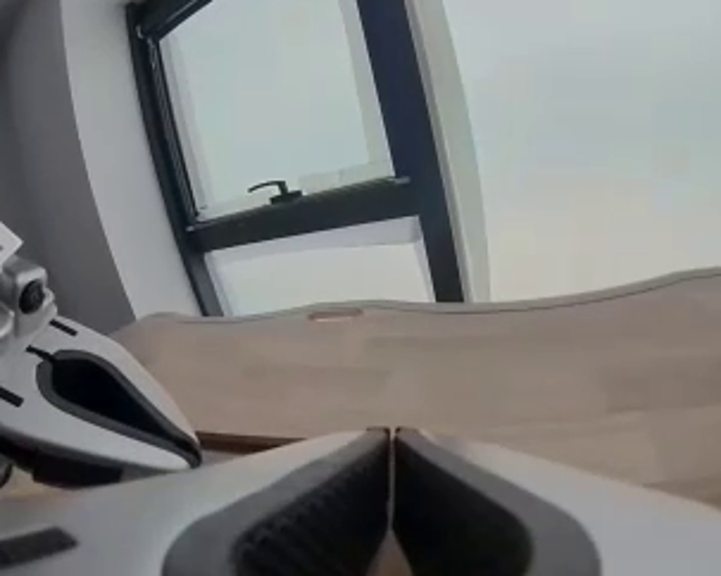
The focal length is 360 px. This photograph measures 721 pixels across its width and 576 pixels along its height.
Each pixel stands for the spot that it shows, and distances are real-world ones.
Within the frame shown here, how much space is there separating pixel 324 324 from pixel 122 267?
81.1 centimetres

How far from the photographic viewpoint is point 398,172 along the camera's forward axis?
0.837m

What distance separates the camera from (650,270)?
29.54 inches

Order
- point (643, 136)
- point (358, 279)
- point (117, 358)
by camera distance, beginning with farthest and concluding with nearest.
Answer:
1. point (358, 279)
2. point (643, 136)
3. point (117, 358)

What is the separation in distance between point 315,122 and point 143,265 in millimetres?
721

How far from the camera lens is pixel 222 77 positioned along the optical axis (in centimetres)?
101.4

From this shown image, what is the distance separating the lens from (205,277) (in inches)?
51.12

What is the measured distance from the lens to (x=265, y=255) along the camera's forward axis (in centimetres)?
119.8

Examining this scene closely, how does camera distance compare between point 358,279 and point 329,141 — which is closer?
point 329,141

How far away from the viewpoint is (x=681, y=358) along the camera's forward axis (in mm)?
282

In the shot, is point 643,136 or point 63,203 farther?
point 63,203

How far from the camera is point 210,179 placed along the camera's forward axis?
47.17 inches

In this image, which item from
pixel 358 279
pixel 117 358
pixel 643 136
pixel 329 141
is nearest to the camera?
pixel 117 358

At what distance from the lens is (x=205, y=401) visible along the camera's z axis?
1.550 feet

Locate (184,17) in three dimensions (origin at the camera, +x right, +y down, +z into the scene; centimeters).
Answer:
(-59.9, -86.6, 93.7)

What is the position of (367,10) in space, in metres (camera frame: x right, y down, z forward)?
(0.006, -0.646, 0.700)

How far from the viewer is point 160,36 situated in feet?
3.291

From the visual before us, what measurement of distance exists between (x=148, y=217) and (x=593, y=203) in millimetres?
1336

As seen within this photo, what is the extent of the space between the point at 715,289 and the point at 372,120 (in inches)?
33.00

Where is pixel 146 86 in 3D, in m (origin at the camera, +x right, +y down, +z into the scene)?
(-0.762, -0.680, 1.052)

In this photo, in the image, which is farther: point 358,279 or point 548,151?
point 358,279

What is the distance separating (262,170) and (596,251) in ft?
3.282

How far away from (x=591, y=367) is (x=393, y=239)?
0.701 m
